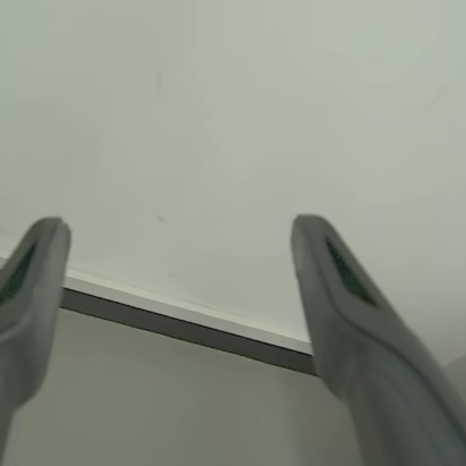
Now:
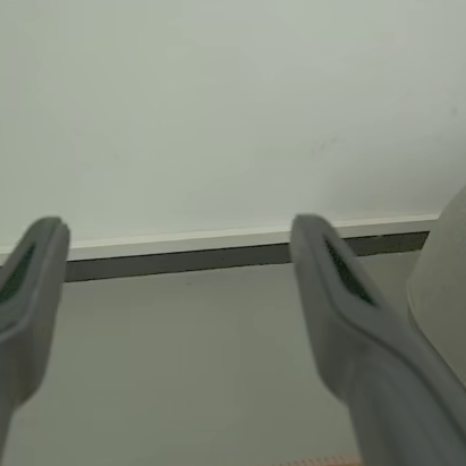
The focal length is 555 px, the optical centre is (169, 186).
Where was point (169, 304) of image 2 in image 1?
[155, 365]
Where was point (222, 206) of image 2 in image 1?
[235, 293]
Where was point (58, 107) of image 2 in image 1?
[129, 157]
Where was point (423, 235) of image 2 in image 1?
hidden
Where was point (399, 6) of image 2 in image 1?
[453, 176]
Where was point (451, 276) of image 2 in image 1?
hidden
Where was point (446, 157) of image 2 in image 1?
[448, 320]
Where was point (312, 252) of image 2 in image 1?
on the gripper
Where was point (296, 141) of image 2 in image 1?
hidden
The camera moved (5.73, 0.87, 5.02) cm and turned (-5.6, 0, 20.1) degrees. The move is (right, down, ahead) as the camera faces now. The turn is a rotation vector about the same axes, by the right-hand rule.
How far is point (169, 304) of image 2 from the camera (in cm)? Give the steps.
In image 1: (155, 365)
Lens distortion: small
With the camera's turn undone = (155, 365) rotated by (5.6, 0, -20.1) degrees = (207, 302)
Parallax in x = 207 − 169 = 38 px
Pixels from centre = 207 − 169 = 38 px
Depth = (focal length × move right − pixels from centre × move ahead) ÷ parallax = (555 × 5.73 − 38 × 5.02) ÷ 38 = (3180.15 − 190.76) ÷ 38 = 2989.39 ÷ 38 = 78.7 cm
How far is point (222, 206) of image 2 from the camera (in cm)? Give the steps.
In image 1: (235, 293)
Lens distortion: small
With the camera's turn undone = (235, 293) rotated by (5.6, 0, -20.1) degrees = (257, 210)
Parallax in x = 257 − 222 = 35 px
Pixels from centre = 257 − 169 = 88 px
Depth = (focal length × move right − pixels from centre × move ahead) ÷ parallax = (555 × 5.73 − 88 × 5.02) ÷ 35 = (3180.15 − 441.76) ÷ 35 = 2738.39 ÷ 35 = 78.2 cm
